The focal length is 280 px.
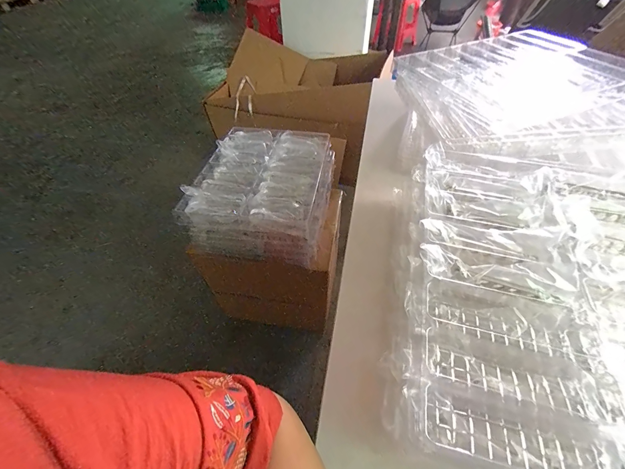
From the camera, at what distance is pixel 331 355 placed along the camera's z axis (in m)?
0.39

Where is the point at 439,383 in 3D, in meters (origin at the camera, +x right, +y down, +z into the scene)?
(0.123, 0.144, 0.268)

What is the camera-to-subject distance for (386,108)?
31.21 inches

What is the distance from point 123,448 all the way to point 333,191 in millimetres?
862

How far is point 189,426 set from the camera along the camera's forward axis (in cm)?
21.6

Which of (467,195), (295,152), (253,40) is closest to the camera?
(467,195)

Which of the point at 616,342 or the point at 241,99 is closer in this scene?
the point at 616,342

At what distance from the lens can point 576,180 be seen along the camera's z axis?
413 millimetres

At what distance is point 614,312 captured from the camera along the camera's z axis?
315mm

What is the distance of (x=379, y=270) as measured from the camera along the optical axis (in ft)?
1.57

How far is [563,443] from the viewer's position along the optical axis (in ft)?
0.78

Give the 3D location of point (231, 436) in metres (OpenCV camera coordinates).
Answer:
(-0.071, 0.176, 0.244)

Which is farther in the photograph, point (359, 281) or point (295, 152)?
point (295, 152)

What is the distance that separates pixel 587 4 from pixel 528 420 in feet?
6.71

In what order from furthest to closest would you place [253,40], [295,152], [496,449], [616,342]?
[253,40], [295,152], [616,342], [496,449]

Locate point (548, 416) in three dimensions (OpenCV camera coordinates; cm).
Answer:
(21.3, 16.4, 24.9)

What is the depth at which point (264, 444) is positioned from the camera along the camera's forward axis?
262 millimetres

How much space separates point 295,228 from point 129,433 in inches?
20.27

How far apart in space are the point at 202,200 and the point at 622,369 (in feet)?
2.50

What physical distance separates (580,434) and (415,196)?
315mm

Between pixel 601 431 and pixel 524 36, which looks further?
pixel 524 36

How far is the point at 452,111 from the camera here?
23.41 inches

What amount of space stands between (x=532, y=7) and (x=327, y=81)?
3.815ft
